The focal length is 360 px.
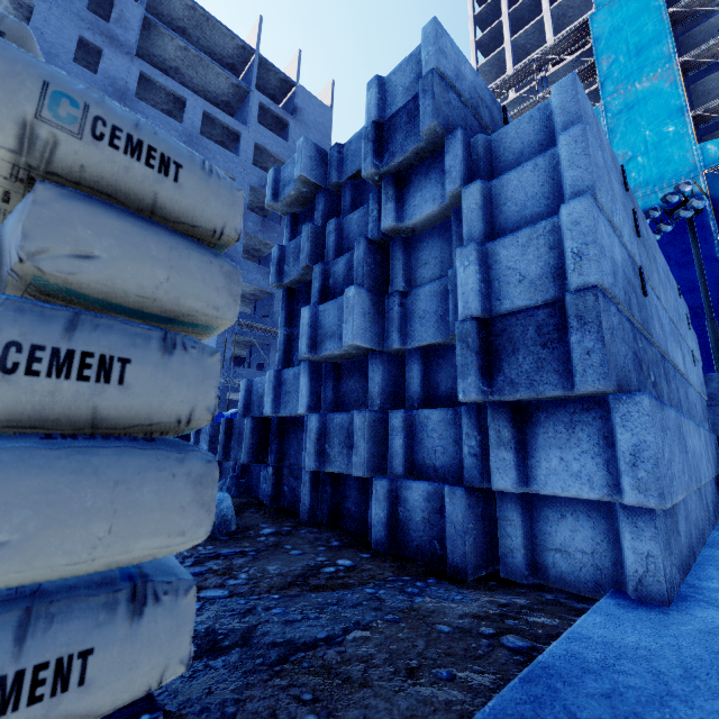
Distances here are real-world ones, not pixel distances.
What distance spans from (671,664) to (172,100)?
114 ft

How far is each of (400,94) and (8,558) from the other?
2.80 meters

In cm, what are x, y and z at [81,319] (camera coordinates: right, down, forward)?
(-43, -6, 55)

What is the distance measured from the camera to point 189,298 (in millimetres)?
681

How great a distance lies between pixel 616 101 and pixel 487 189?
107 feet

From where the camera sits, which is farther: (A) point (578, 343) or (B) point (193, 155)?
(A) point (578, 343)

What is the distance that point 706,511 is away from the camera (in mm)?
2316

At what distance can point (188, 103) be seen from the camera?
25125 mm

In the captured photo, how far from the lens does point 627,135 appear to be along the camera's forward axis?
76.7 ft

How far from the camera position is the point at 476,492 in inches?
66.1

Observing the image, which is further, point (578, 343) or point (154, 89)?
point (154, 89)

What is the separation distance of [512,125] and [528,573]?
7.25 feet

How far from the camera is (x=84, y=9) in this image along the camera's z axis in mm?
21516

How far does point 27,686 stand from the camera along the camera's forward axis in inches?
17.5

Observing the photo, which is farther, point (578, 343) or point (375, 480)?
point (375, 480)

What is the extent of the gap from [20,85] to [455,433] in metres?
1.82

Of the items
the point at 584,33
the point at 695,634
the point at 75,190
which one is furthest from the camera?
the point at 584,33

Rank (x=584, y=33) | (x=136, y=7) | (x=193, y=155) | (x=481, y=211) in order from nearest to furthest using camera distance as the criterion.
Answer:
(x=193, y=155) → (x=481, y=211) → (x=136, y=7) → (x=584, y=33)

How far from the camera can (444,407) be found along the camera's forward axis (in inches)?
80.5

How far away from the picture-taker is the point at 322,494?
95.3 inches

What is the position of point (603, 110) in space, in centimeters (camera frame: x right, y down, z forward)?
(1682, -1713, 2475)

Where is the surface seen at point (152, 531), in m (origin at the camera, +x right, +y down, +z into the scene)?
(-0.31, 0.26, 0.54)

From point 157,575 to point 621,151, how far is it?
105 ft
